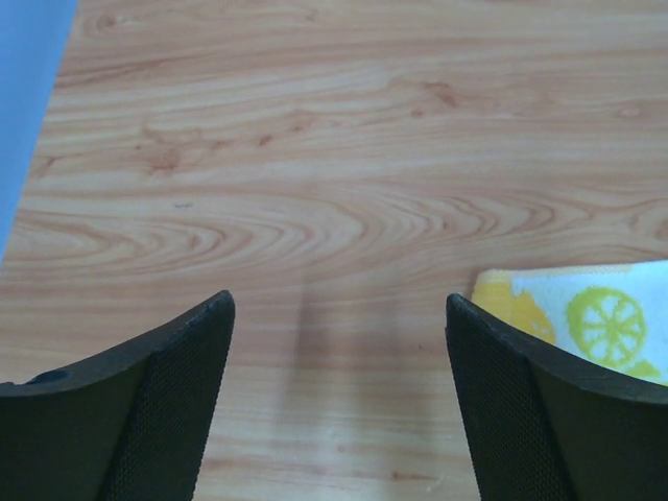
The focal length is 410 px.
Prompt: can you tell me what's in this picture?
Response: two dark gripper fingers are over a light wood-grain surface, with part of a white cloth with yellow and green citrus patterns on the right and a blue strip in the top left corner.

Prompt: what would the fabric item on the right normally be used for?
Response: wiping or drying things

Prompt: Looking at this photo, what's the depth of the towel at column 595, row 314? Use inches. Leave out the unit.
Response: 7.6

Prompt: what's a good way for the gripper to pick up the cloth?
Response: pinch an edge and lift

